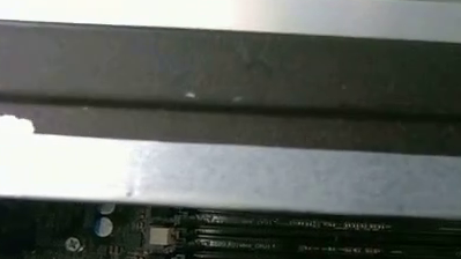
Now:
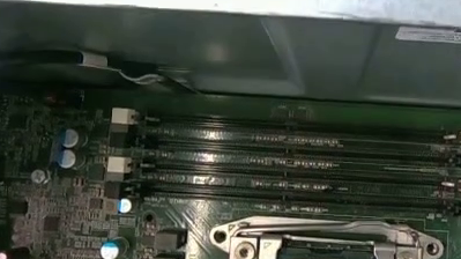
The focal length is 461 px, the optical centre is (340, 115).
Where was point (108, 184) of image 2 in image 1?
[150, 256]
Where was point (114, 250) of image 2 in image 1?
out of view
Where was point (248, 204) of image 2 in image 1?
out of view
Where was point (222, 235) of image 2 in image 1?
out of view
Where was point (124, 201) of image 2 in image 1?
out of view
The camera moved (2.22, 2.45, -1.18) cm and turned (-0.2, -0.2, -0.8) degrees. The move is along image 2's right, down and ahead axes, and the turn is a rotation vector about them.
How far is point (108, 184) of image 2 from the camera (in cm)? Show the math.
Same point in image 1: (150, 256)
Lens distortion: small
Without the rotation = (150, 256) rotated by (0.2, 0.2, 0.8) degrees = (150, 251)
Shift in y = 251 − 184 = 67 px
Pixels from centre = 251 − 115 = 136 px
Depth = (focal length × move down − pixels from centre × move ahead) / shift = (461 × 2.45 − 136 × (-1.18)) / 67 = (1129.45 − (-160.48)) / 67 = 1289.93 / 67 = 19.3 cm
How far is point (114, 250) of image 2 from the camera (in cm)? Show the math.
Same point in image 1: out of view, so can't triangulate
Depth by eye ≈ 19.2 cm
